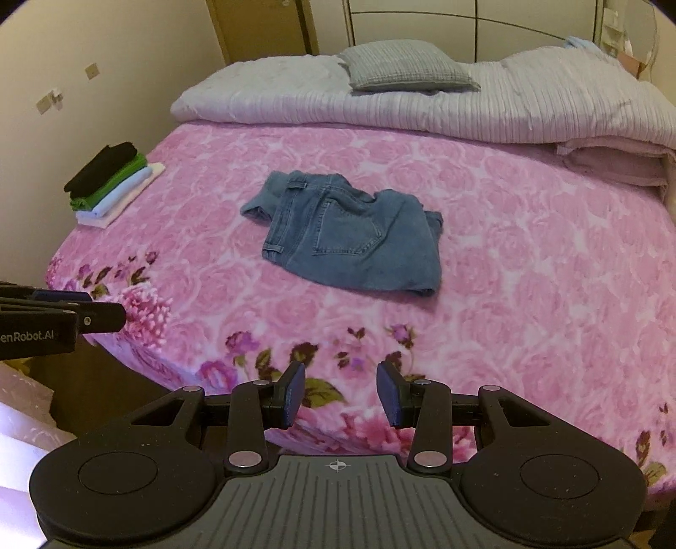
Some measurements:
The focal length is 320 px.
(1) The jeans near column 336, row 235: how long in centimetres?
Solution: 34.0
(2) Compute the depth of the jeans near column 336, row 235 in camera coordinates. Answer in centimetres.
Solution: 60.0
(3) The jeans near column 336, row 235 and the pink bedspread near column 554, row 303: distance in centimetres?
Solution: 44.6
